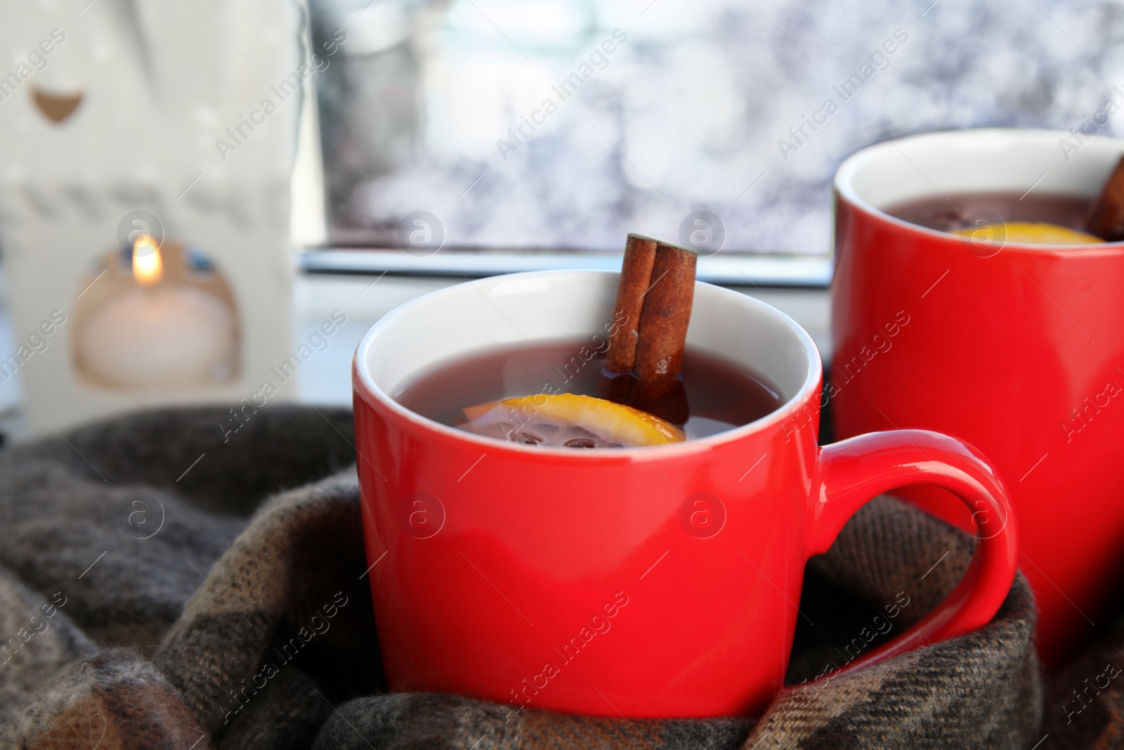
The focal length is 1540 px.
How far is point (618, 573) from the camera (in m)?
0.252
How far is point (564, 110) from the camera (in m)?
0.485
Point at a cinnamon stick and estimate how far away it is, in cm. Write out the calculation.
Pixel: (650, 328)
Edge pixels: (645, 410), (657, 241)
Span in the image = √((657 − 645)² + (410 − 241)²) = 169 px
True span ≈ 3.2 cm
Distance = focal length × true span / span in the image = 1540 × 3.2 / 169 = 29.2 cm
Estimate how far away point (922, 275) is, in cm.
30.1
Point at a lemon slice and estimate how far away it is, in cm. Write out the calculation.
Pixel: (569, 418)
Edge pixels: (466, 414), (681, 429)
Span in the image = √((681 − 466)² + (429 − 414)²) = 216 px
True span ≈ 3.8 cm
Distance = focal length × true span / span in the image = 1540 × 3.8 / 216 = 27.1 cm
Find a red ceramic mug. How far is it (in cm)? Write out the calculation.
Pixel: (623, 519)
Edge pixels: (367, 505), (1014, 545)
Span in the image = √((1014 − 367)² + (545 − 505)²) = 648 px
True span ≈ 11.0 cm
Distance = focal length × true span / span in the image = 1540 × 11.0 / 648 = 26.1 cm
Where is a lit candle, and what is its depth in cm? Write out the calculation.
Pixel: (157, 331)
Edge pixels: (84, 327), (234, 335)
Span in the image = √((234 − 84)² + (335 − 327)²) = 150 px
True span ≈ 4.4 cm
Distance = focal length × true span / span in the image = 1540 × 4.4 / 150 = 45.2 cm
